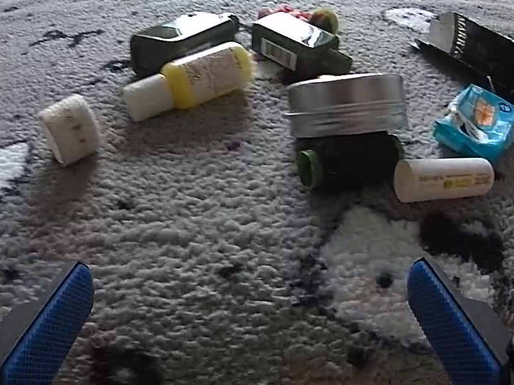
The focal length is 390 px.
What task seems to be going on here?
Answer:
Probably picking up scattered small items with a gripper.
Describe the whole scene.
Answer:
Several small bottles, containers and packets are scattered over a fluffy grey surface with white and black patches. Most of them lie on their sides in the upper half of the view, and a round silver tin sits on top of a dark container. Two blue gripper fingers reach in from the bottom corners.
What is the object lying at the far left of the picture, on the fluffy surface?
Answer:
It is a short white cylinder that looks like a small container or a roll of tape.
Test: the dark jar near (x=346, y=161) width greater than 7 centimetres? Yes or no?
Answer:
No
